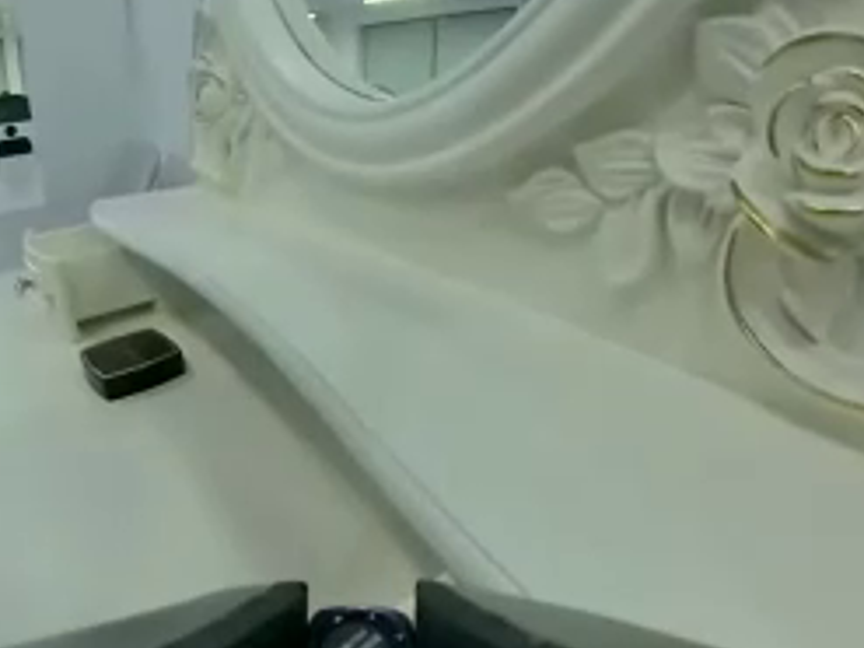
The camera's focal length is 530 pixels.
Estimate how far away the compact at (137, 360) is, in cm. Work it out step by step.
Actual size ≈ 7.1 cm
Opposite edges: (85, 378), (178, 347)
Size in pixels = sqrt((178 - 85)^2 + (378 - 347)^2) = 98 px
Distance from the camera = focal length * actual size / size in pixels = 530 * 7.1 / 98 = 38.4 cm
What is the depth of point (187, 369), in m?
0.394
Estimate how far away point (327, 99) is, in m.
0.341
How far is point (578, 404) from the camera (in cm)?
18.3
